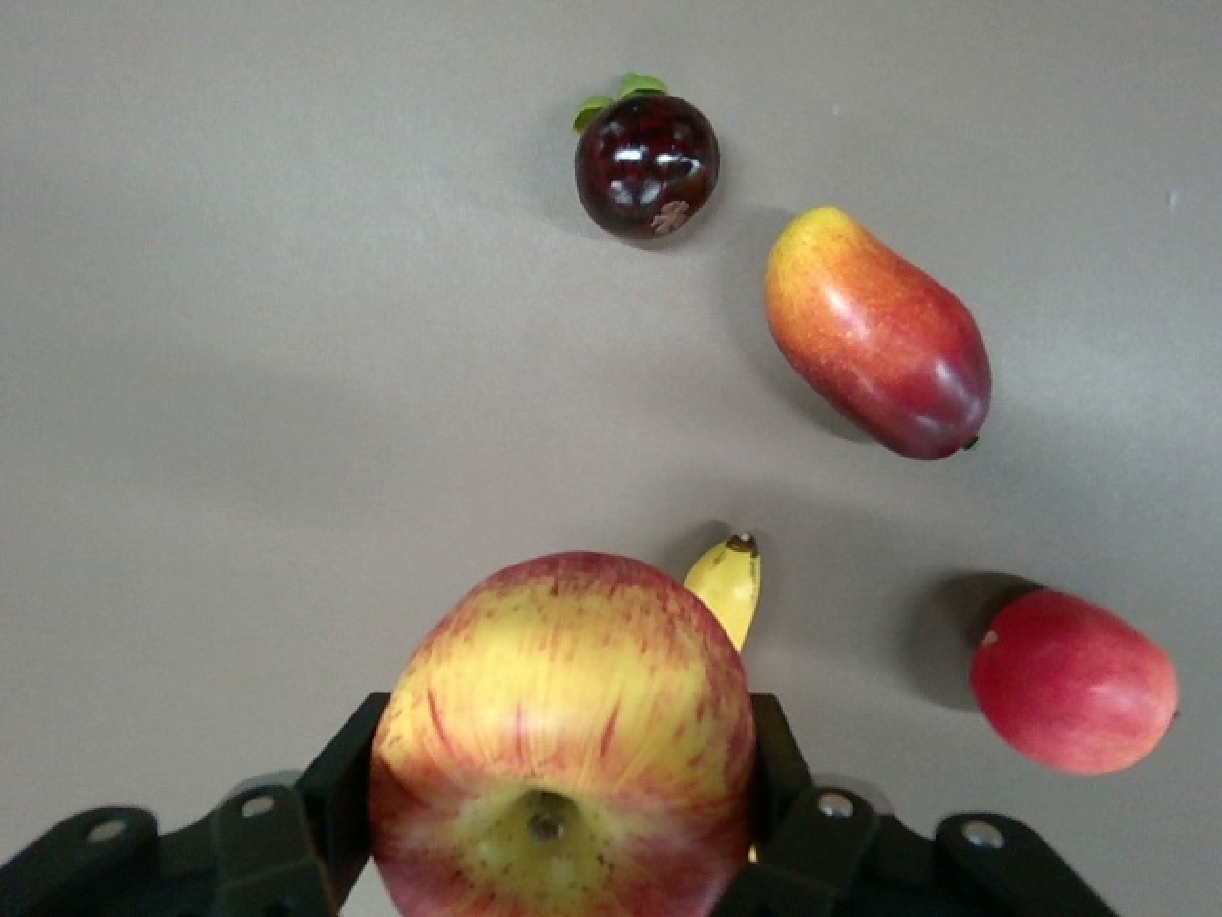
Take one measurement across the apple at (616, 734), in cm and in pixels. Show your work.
Real size ~ 6.4 cm
Edge pixels: (377, 734), (753, 734)
Apparent size = 753 - 377 = 376 px
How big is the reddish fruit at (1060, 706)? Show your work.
Real size ~ 7.3 cm
Edge pixels: (1030, 758), (1115, 615)
Apparent size = sqrt((1115 - 1030)**2 + (758 - 615)**2) = 166 px
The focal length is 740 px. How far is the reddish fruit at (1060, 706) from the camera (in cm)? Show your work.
Depth = focal length * real size / apparent size = 740 * 7.3 / 166 = 32.5 cm
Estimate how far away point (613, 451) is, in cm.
37.1
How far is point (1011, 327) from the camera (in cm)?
34.5
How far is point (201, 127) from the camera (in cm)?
35.4
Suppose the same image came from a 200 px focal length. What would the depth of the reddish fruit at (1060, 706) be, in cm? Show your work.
Depth = focal length * real size / apparent size = 200 * 7.3 / 166 = 8.8 cm
